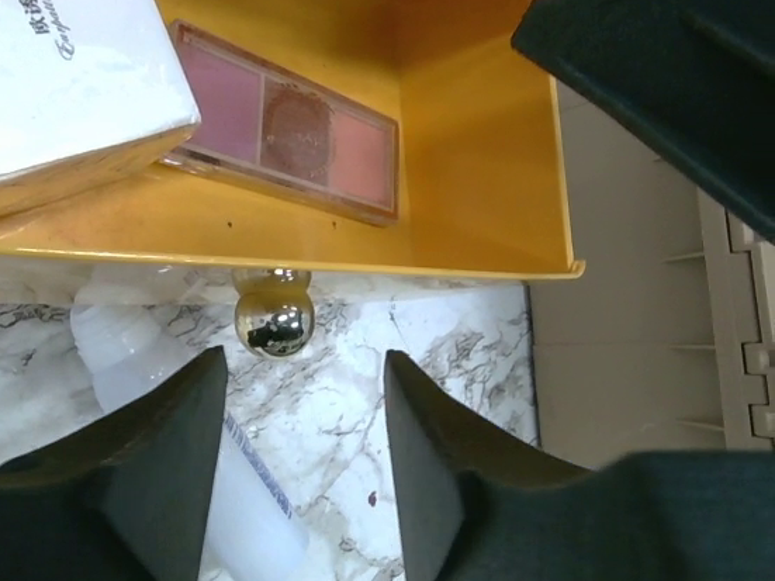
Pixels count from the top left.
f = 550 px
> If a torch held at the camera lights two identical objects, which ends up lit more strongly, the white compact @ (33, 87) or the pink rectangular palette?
the white compact
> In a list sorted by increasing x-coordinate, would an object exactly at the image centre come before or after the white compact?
after
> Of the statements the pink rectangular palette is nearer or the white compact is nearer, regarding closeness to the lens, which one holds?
the white compact is nearer
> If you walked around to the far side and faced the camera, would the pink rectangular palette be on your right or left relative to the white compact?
left
